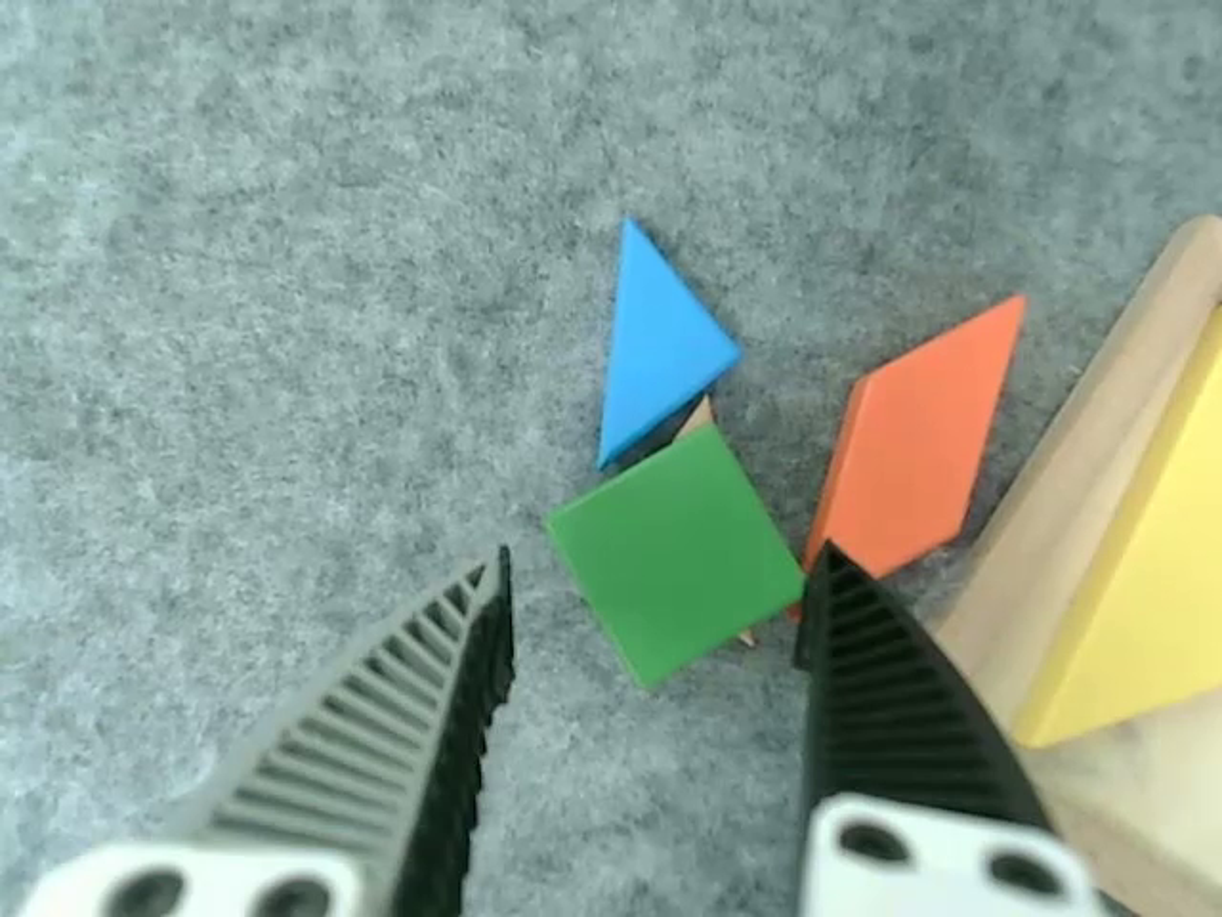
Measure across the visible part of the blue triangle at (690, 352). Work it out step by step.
Actual size ≈ 2.2 cm
Edge pixels: (609, 343), (738, 358)
Size in pixels = √((738 − 609)² + (358 − 343)²) = 130 px
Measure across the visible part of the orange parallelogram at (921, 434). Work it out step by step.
Actual size ≈ 2.4 cm
Edge pixels: (846, 411), (985, 454)
Size in pixels = √((985 − 846)² + (454 − 411)²) = 145 px
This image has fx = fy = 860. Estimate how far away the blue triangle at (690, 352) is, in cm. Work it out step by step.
Depth = focal length × actual size ÷ size in pixels = 860 × 2.2 ÷ 130 = 14.6 cm
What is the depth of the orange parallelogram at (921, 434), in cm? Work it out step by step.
Depth = focal length × actual size ÷ size in pixels = 860 × 2.4 ÷ 145 = 14.2 cm
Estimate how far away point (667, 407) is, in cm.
14.6
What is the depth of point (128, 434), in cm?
15.0
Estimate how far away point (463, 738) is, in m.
0.10
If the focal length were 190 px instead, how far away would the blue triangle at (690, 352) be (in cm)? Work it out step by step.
Depth = focal length × actual size ÷ size in pixels = 190 × 2.2 ÷ 130 = 3.2 cm
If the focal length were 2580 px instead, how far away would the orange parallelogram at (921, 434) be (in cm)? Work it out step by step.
Depth = focal length × actual size ÷ size in pixels = 2580 × 2.4 ÷ 145 = 42.7 cm
